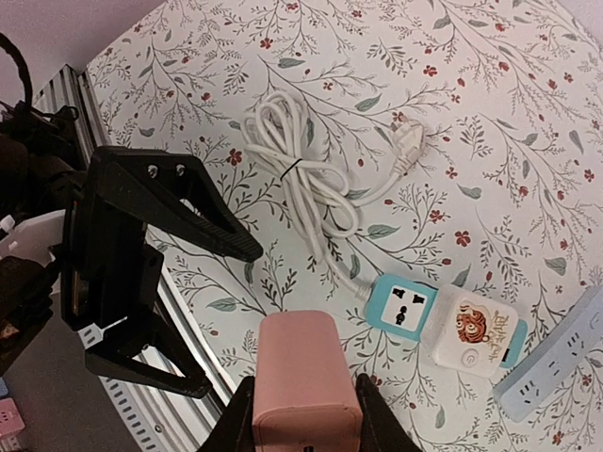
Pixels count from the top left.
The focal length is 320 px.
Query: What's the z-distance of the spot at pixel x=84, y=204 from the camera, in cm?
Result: Approximately 13.3 cm.
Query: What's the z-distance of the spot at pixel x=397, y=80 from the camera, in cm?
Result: Approximately 33.4 cm.
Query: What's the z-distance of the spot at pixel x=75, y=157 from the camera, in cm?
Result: Approximately 37.8 cm.
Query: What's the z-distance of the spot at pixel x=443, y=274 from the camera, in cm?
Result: Approximately 29.2 cm.
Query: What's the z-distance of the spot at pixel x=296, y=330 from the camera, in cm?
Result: Approximately 9.2 cm.
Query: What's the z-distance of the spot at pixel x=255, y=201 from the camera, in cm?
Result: Approximately 33.2 cm.
